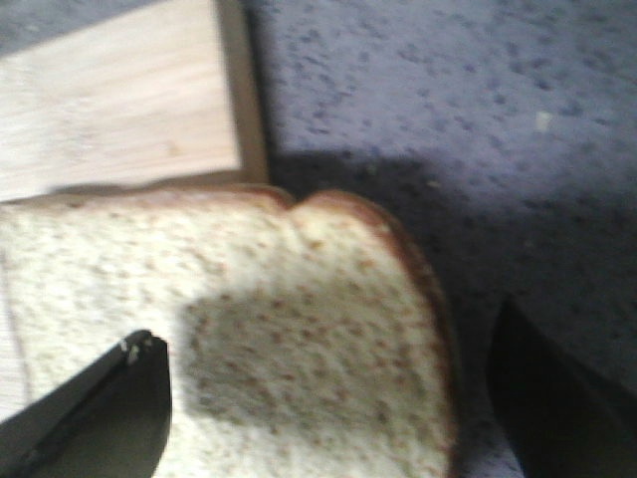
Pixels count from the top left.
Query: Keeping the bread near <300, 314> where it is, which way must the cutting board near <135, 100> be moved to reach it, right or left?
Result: right
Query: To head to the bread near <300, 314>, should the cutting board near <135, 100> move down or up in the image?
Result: down
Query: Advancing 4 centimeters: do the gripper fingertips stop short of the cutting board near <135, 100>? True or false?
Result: true
